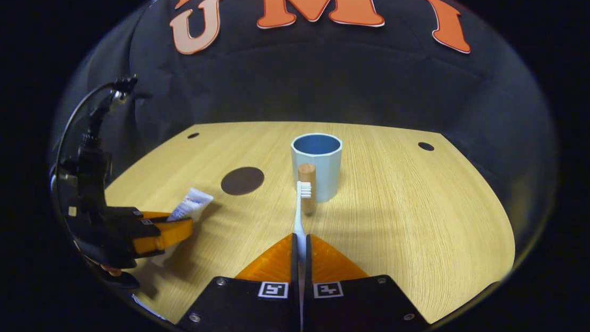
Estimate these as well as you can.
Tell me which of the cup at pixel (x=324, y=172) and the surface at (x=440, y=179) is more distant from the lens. I think the surface at (x=440, y=179).
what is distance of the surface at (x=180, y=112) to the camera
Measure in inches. Depth: 23.1 in.
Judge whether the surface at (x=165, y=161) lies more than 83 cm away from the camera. No.
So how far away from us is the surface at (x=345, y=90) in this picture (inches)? It's about 17.4 in away.
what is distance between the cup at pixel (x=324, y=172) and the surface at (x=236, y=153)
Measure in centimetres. The distance is about 26.8 cm.
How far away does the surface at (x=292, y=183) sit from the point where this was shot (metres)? I'd say 0.303 m.
